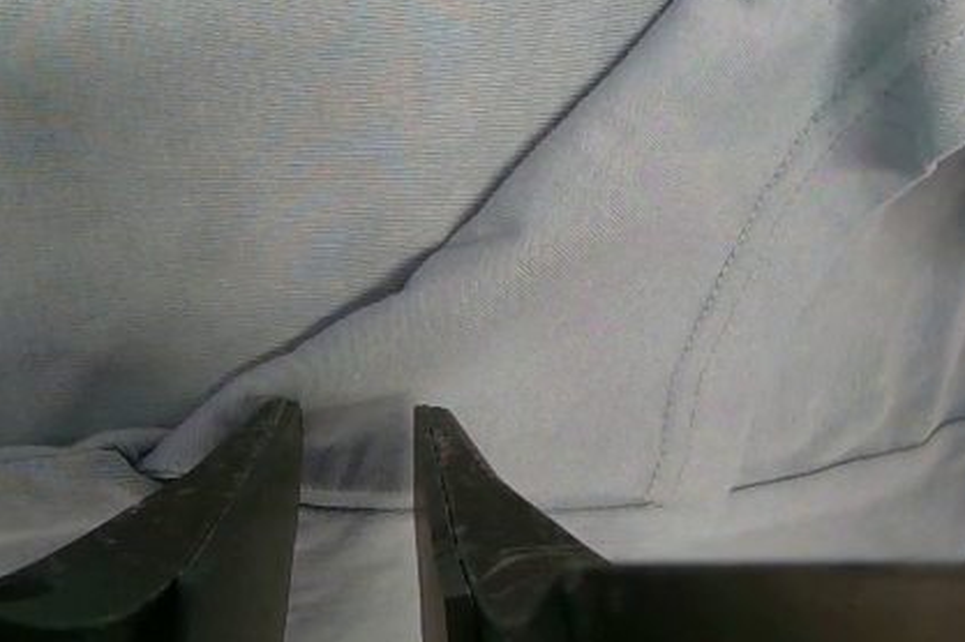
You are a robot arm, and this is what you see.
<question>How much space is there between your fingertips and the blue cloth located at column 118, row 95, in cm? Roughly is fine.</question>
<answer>6 cm</answer>
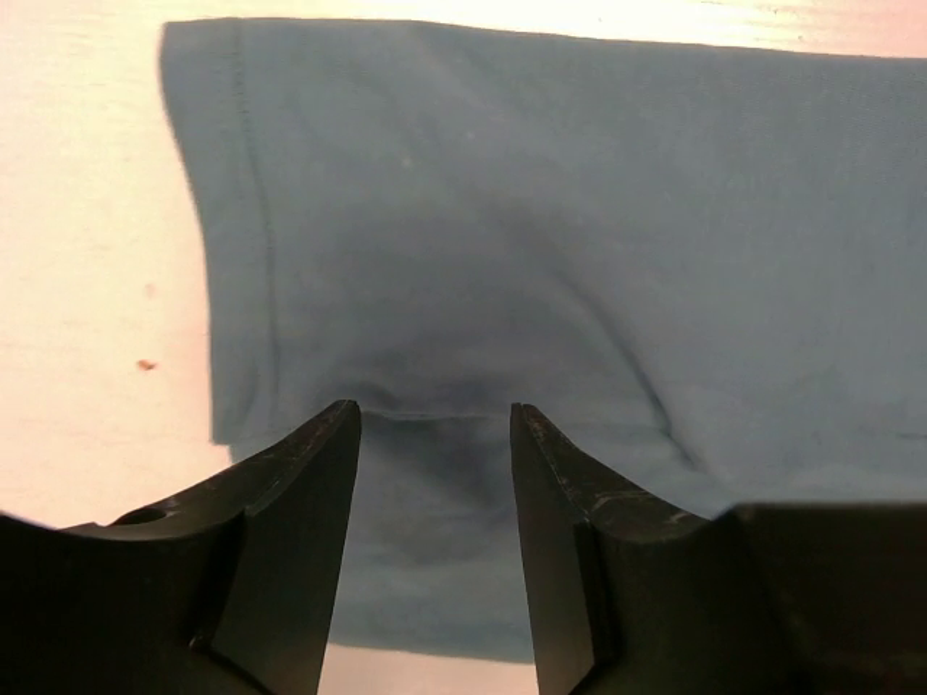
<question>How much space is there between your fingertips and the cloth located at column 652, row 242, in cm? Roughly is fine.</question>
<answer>9 cm</answer>
